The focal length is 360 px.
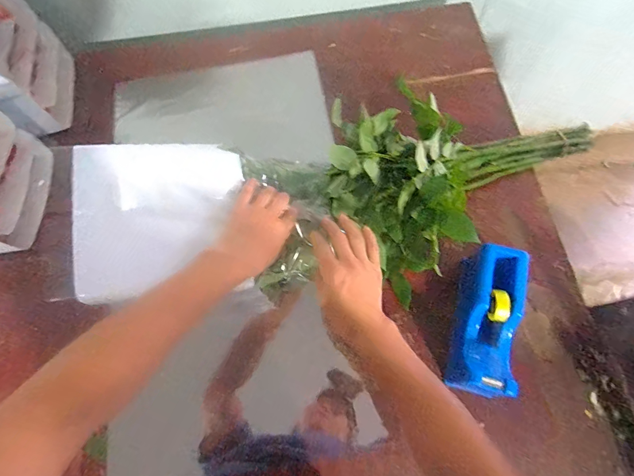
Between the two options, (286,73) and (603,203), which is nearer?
(286,73)

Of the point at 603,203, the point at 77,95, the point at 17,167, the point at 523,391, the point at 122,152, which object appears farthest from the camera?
the point at 603,203

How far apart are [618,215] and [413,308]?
4.226 ft

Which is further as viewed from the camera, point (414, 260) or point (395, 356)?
point (414, 260)

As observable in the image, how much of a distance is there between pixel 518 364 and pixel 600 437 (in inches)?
4.95

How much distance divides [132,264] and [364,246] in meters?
0.292

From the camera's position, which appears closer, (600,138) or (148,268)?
(148,268)

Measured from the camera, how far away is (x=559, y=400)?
0.522 m

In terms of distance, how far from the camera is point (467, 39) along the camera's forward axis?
0.773 m

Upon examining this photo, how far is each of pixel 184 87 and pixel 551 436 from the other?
87.2cm

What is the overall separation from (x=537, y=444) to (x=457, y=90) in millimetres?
639

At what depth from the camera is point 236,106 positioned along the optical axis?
0.730 metres

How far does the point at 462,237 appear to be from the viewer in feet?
1.651

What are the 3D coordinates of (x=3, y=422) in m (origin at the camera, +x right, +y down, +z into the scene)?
(-0.235, 0.138, 0.272)

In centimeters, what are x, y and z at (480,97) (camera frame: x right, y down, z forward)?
(33.3, -28.5, 73.7)

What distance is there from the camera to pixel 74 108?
752mm

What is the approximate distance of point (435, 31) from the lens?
0.784 m

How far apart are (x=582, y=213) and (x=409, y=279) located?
4.212ft

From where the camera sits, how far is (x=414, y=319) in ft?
1.840

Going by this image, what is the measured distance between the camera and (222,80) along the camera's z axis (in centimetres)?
74.7

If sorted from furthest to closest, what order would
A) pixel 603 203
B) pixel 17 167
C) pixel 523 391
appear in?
1. pixel 603 203
2. pixel 17 167
3. pixel 523 391

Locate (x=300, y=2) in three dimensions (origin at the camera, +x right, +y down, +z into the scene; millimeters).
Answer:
(-41, -595, 915)

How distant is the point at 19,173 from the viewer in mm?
634
